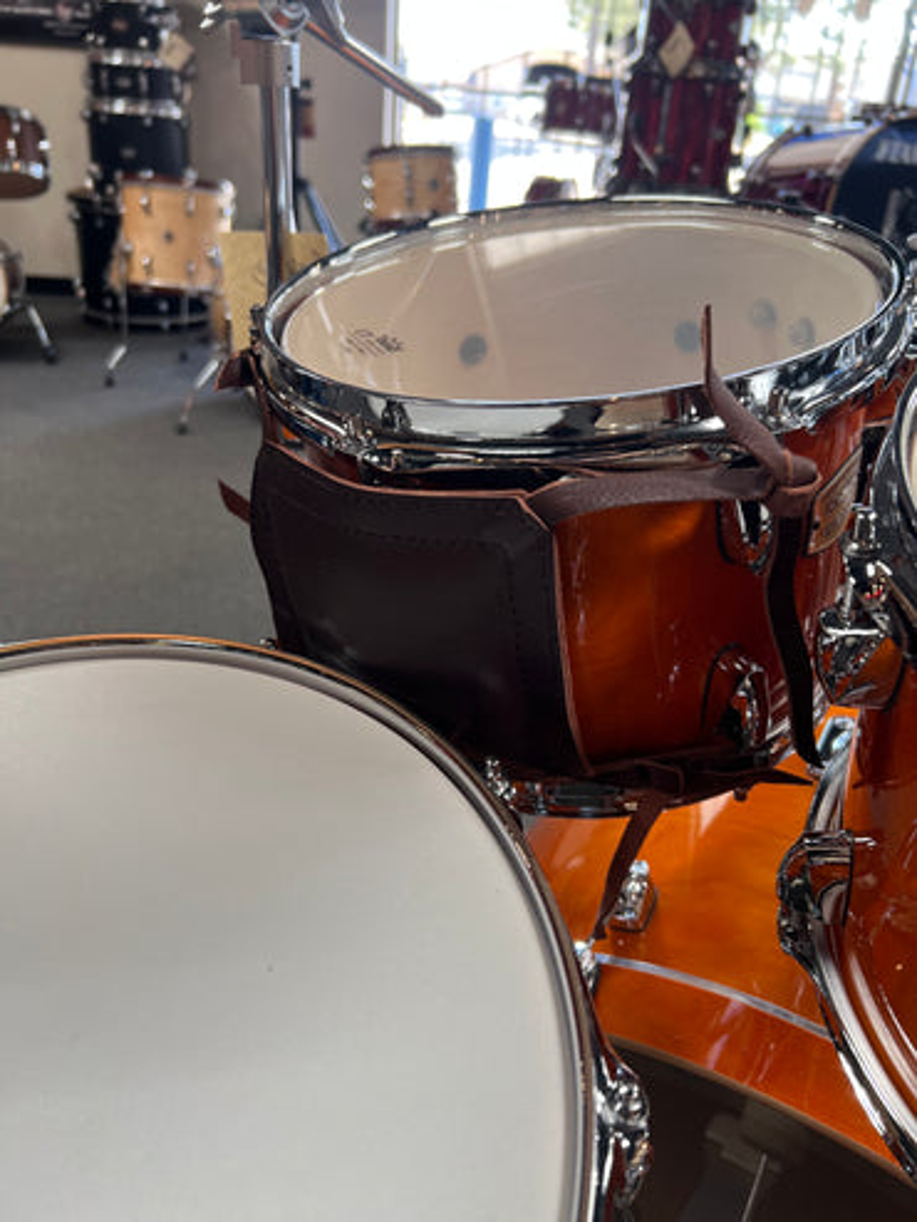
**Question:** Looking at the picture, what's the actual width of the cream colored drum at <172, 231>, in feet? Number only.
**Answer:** 1.3

